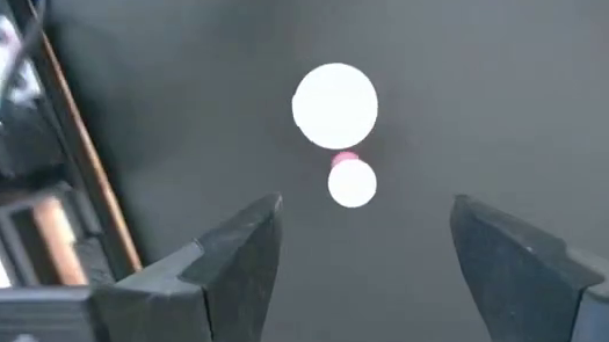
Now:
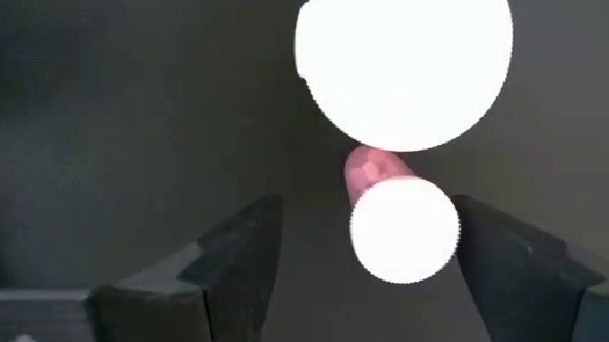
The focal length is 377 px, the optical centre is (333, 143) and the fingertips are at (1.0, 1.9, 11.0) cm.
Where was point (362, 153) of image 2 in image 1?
[336, 159]
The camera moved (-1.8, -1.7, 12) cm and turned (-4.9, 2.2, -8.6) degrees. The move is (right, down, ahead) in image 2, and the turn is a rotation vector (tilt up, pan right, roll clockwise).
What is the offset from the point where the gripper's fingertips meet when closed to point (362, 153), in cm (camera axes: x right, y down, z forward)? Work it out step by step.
Match in image 1: (336, 159)
Lens distortion: small
Without the rotation = (336, 159) rotated by (4.9, -2.2, 8.6) degrees = (322, 126)
Parallax in x = 322 - 362 = -40 px
Pixels from centre = 322 - 333 = -11 px
Depth = (focal length * move right - pixels from centre * move ahead) / parallax = (377 * (-1.8) - (-11) * 12) / (-40) = (-678.6 - (-132)) / (-40) = -546.6 / (-40) = 13.7 cm
Right of the camera = (x - centre x) * depth / focal length = (362 - 333) * 13.7 / 377 = 1.1 cm
Down from the camera = (y - centre y) * depth / focal length = (153 - 143) * 13.7 / 377 = 0.4 cm
From the fingertips = (right, down, depth) - fingertips = (1.1, 0.4, 13.7) - (1.0, 1.9, 11.0) = (0.1, -1.5, 2.7) cm
Between the fingers? no
